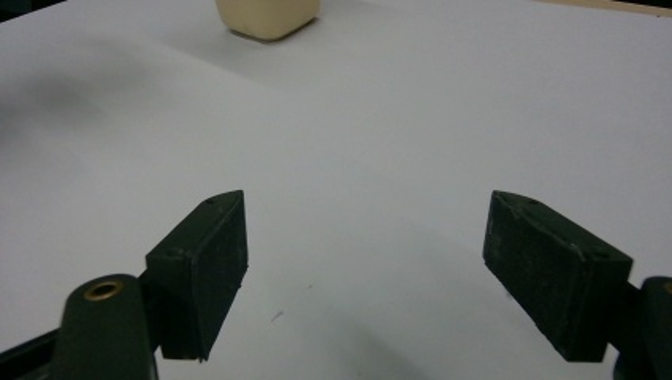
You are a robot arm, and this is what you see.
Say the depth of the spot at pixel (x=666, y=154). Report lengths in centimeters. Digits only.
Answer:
19.3
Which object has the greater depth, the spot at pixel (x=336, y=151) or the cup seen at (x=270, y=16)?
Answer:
cup seen at (x=270, y=16)
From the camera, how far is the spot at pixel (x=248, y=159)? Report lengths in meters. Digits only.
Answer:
0.219
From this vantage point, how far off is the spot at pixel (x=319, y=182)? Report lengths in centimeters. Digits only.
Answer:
20.0
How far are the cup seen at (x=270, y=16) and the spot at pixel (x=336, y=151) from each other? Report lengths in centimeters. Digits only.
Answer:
16.8
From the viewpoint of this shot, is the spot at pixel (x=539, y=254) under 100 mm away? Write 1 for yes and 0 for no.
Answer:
1
